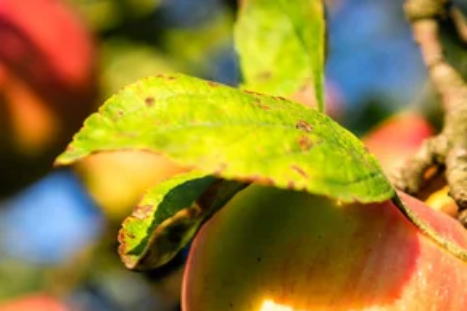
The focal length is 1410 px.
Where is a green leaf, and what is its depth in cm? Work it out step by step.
Pixel: (234, 139)
Edge pixels: (92, 116), (382, 171)
Size in pixels = √((382 - 92)² + (171 - 116)²) = 295 px
Physical size ≈ 5.6 cm
Distance = focal length × physical size / size in pixels = 1410 × 5.6 / 295 = 26.8 cm
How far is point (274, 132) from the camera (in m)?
0.269
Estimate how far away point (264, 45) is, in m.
0.400
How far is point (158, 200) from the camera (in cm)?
29.8
